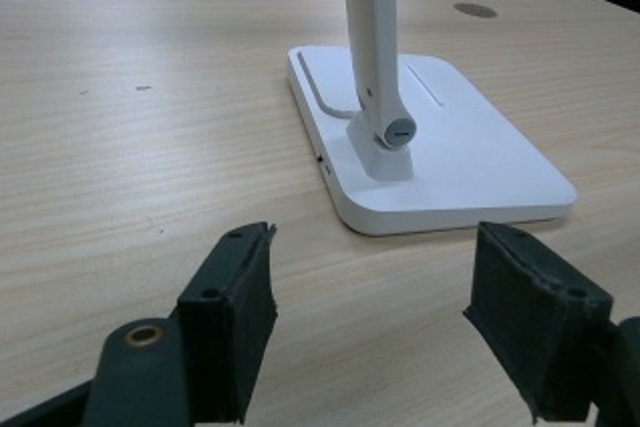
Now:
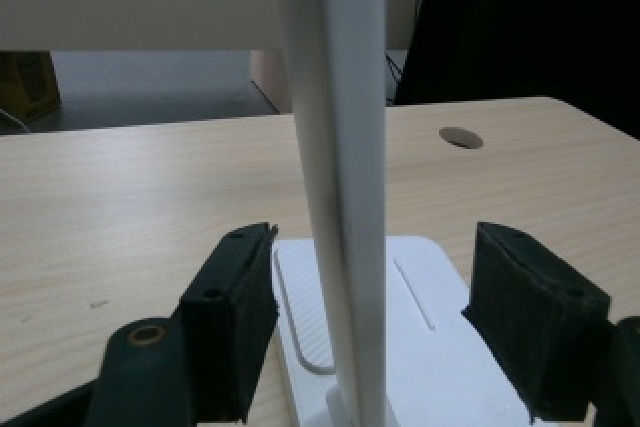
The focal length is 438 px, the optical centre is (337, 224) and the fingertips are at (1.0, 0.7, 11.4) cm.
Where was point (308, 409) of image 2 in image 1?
[331, 134]
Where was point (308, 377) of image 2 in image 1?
[330, 119]
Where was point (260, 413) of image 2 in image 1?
[285, 147]
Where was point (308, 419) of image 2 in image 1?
[331, 139]
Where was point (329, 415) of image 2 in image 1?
[348, 139]
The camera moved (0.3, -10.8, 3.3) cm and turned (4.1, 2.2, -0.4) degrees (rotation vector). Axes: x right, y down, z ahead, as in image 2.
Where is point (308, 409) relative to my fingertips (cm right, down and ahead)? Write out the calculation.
In image 1: (331, 134)
Lens distortion: small
Without the rotation = (331, 134) rotated by (-4.1, -2.2, 0.4) degrees = (315, 166)
Disparity in y = 166 - 409 = -243 px
Pixels from centre = 166 - 224 = -58 px
Depth = (focal length × move down - pixels from centre × move ahead) / disparity = (438 × (-10.8) - (-58) × 3.3) / (-243) = (-4730.4 - (-191.4)) / (-243) = -4539 / (-243) = 18.7 cm
Right of the camera = (x - centre x) × depth / focal length = (308 - 337) × 18.7 / 438 = -1.2 cm
Down from the camera = (y - centre y) × depth / focal length = (409 - 224) × 18.7 / 438 = 7.9 cm
From the fingertips = (right, down, depth) - fingertips = (-1.2, 7.9, 18.7) - (1.0, 0.7, 11.4) = (-2.2, 7.2, 7.3) cm
Between the fingers? no
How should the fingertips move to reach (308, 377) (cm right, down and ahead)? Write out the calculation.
In image 1: (330, 119)
Lens distortion: small
Without the rotation = (330, 119) rotated by (-4.1, -2.2, 0.4) degrees = (314, 151)
Disparity in y = 151 - 377 = -226 px
Pixels from centre = 151 - 224 = -73 px
Depth = (focal length × move down - pixels from centre × move ahead) / disparity = (438 × (-10.8) - (-73) × 3.3) / (-226) = (-4730.4 - (-240.9)) / (-226) = -4489.5 / (-226) = 19.9 cm
Right of the camera = (x - centre x) × depth / focal length = (308 - 337) × 19.9 / 438 = -1.3 cm
Down from the camera = (y - centre y) × depth / focal length = (377 - 224) × 19.9 / 438 = 7.0 cm
From the fingertips = (right, down, depth) - fingertips = (-1.3, 7.0, 19.9) - (1.0, 0.7, 11.4) = (-2.3, 6.3, 8.5) cm
Between the fingers? no
